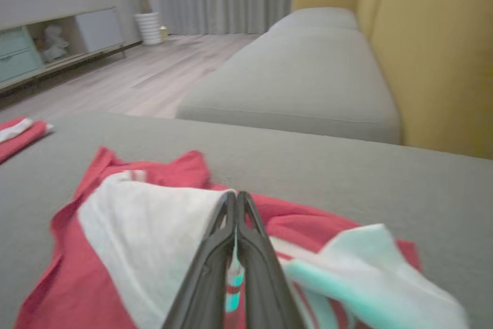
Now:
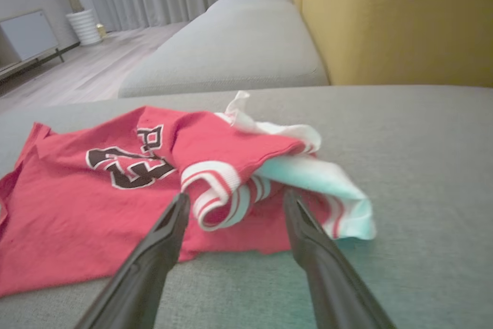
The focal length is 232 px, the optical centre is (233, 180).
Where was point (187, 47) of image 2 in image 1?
[251, 72]
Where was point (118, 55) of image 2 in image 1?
[176, 59]
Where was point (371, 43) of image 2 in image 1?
[466, 107]
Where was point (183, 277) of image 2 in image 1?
out of view
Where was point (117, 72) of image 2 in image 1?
[172, 76]
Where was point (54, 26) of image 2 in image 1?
[123, 24]
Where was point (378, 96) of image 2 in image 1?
[477, 179]
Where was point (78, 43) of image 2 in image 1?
[141, 41]
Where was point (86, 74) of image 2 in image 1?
[144, 74]
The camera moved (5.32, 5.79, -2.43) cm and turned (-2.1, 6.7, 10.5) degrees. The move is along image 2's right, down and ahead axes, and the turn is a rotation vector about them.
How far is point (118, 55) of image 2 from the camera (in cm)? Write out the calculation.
Same point in image 1: (176, 59)
Lens distortion: small
Without the rotation = (176, 59) rotated by (2.1, -6.7, -10.5) degrees = (121, 58)
Disparity in x = 121 - 118 = 3 px, too small to triangulate
Depth ≈ 229.1 cm
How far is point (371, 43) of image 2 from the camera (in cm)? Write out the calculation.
Same point in image 1: (466, 107)
Lens distortion: too large to triangulate
Depth ≈ 42.9 cm
